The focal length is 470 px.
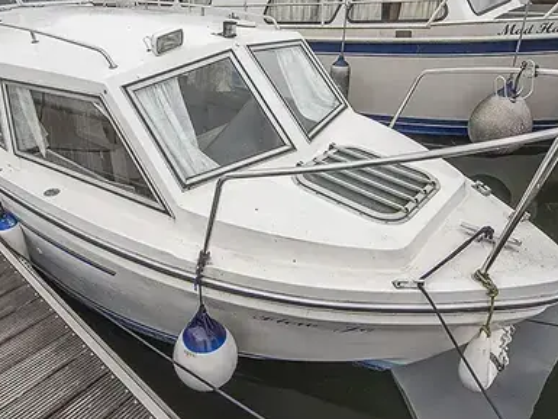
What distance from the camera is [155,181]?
2.99 metres

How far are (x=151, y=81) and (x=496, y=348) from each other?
8.83 ft

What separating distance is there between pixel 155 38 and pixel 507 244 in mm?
2663

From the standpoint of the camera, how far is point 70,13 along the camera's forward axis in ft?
16.6

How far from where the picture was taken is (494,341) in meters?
2.76

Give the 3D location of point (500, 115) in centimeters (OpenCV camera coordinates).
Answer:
(281, -120, 579)

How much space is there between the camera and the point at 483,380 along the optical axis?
2762 mm

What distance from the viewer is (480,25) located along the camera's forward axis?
6.17m

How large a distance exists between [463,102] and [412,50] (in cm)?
109

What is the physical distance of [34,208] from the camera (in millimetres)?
3600

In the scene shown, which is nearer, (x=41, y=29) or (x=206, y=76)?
(x=206, y=76)

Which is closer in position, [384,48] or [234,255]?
[234,255]

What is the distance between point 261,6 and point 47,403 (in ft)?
21.5

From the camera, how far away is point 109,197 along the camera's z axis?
10.9 feet

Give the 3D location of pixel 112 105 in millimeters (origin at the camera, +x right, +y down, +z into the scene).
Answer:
(-1062, -674, 2964)

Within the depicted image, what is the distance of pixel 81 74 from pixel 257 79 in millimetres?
1226

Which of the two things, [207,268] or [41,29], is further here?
[41,29]

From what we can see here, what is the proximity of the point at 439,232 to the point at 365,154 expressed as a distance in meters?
0.89

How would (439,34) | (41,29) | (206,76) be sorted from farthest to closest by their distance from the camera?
(439,34), (41,29), (206,76)

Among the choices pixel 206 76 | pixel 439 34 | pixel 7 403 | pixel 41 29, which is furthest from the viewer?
pixel 439 34

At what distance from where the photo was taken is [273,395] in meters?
3.58

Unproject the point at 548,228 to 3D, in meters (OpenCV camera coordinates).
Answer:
(3.13, 0.20, 5.43)

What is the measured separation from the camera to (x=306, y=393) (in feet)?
11.7
